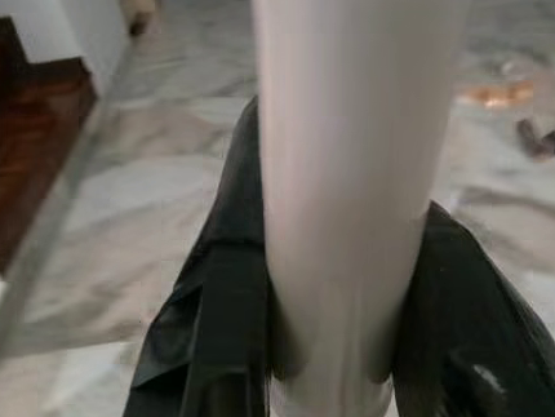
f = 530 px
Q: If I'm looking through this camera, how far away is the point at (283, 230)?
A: Approx. 0.064 metres
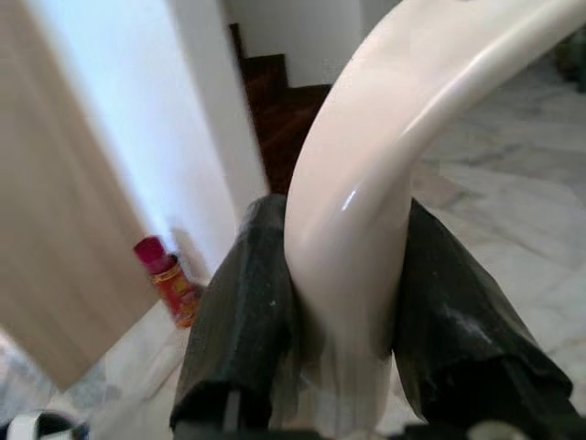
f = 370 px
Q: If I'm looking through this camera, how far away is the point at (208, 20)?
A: Approx. 0.809 metres
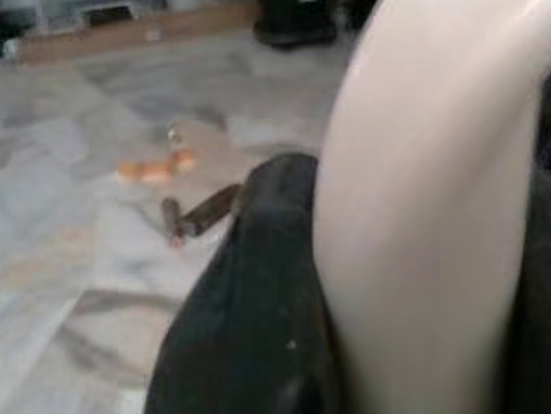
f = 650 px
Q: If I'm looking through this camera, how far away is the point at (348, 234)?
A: Approx. 0.061 metres
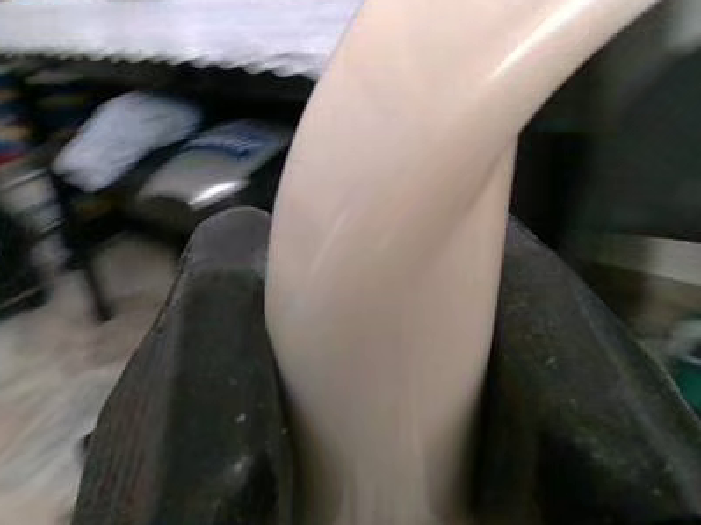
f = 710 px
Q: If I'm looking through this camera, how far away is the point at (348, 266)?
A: Approx. 0.057 metres
